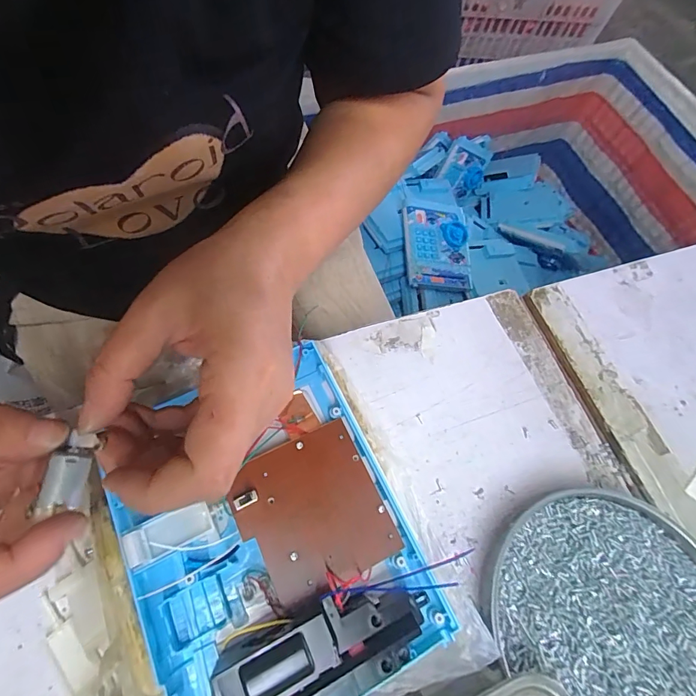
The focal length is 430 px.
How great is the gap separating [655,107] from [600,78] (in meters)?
0.15

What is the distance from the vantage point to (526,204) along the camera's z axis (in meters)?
1.00

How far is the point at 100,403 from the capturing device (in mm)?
161

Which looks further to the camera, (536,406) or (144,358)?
(536,406)

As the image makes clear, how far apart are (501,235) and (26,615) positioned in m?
0.92

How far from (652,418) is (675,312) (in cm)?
9.0

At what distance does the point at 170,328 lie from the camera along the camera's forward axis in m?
0.17

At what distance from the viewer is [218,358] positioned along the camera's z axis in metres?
0.16

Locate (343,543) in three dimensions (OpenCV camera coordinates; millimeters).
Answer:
(-4, 98, 228)

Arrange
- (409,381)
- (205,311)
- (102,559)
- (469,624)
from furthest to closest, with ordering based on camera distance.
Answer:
(409,381) > (469,624) > (102,559) > (205,311)

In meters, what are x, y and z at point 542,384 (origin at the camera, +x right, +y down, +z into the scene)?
(0.138, 0.024, 0.325)

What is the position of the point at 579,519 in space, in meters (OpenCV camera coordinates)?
(0.136, 0.101, 0.279)

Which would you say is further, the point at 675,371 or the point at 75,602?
the point at 675,371

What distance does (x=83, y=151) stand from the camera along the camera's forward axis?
15.7 cm

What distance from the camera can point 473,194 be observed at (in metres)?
1.04

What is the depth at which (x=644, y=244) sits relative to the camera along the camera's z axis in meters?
1.07

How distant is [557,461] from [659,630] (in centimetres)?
9.5

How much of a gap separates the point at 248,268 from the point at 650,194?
1.15m

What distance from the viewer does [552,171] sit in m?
1.24

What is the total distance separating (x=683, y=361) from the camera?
1.098ft

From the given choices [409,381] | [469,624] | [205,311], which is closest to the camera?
[205,311]

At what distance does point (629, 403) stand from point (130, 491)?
318 millimetres

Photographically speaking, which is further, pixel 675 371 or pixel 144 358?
pixel 675 371
